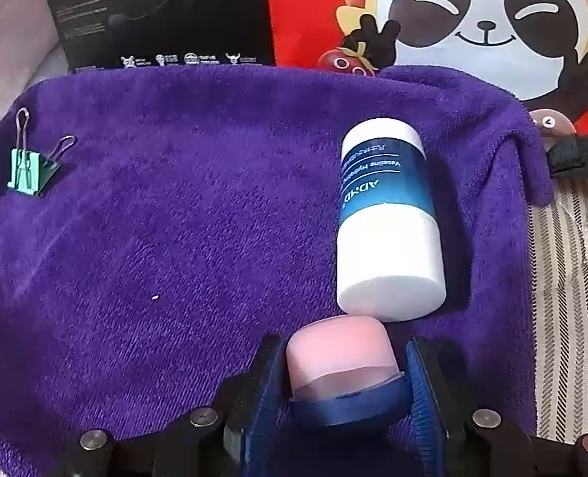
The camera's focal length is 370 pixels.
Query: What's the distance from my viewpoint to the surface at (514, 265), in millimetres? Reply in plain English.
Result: From the viewpoint of this photo, the surface at (514, 265) is 105 millimetres away.
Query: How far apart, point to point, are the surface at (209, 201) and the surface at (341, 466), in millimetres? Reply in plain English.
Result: The surface at (209, 201) and the surface at (341, 466) sit about 125 millimetres from each other.
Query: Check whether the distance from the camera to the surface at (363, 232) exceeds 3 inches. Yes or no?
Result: Yes
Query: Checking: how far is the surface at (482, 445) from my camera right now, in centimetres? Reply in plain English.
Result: The surface at (482, 445) has a depth from the camera of 6.3 centimetres.
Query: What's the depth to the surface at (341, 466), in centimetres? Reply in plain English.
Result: The camera sees the surface at (341, 466) at a depth of 10.2 centimetres.
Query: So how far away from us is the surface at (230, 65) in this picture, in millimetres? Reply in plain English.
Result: From the viewpoint of this photo, the surface at (230, 65) is 186 millimetres away.
